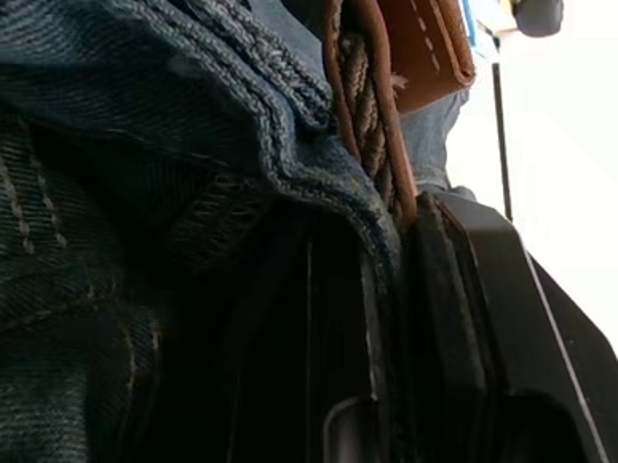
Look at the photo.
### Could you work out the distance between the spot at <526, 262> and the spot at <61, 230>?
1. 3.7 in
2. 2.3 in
2. 2.3 in

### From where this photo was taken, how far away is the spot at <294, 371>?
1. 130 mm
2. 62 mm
2. 62 mm

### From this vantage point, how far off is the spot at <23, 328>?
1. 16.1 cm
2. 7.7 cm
2. 7.7 cm

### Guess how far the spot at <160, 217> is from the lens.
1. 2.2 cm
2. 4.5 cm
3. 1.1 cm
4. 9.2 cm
4. 9.2 cm

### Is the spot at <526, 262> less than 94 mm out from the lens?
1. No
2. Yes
2. Yes

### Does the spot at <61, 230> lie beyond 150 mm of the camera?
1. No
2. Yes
1. No

